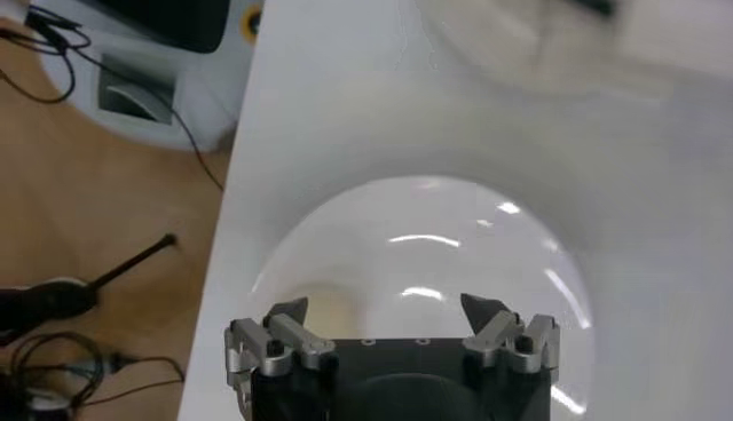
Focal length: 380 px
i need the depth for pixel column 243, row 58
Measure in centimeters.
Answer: Roughly 82.3 cm.
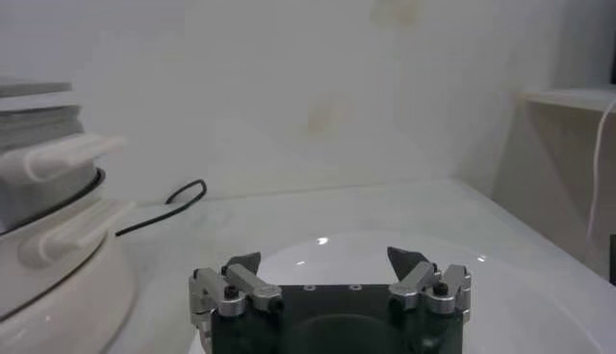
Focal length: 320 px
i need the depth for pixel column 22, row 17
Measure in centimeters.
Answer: Roughly 51.4 cm.
